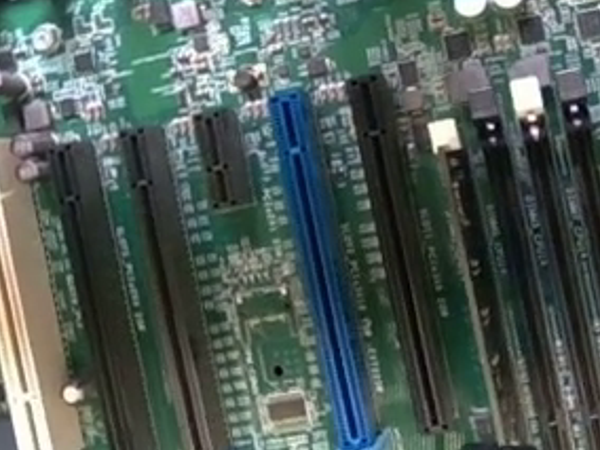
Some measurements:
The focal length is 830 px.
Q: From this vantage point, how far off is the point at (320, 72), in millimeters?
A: 214
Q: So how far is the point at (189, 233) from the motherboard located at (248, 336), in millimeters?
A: 32
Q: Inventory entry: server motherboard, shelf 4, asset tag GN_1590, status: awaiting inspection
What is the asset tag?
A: The asset tag is GN_1590.
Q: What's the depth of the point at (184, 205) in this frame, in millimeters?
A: 229
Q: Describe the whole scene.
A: A green circuit board fills the view, with long expansion slots running down it at a slight tilt. One slot is bright blue and several others are black, with a beige one at the left edge. On the right are memory slots with light and dark clips, and small electronic components are scattered across the board.
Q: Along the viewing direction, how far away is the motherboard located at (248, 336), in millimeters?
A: 227
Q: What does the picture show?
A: It shows a close-up of a computer motherboard with expansion and memory slots.
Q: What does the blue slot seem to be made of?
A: Plastic, with metal contacts.
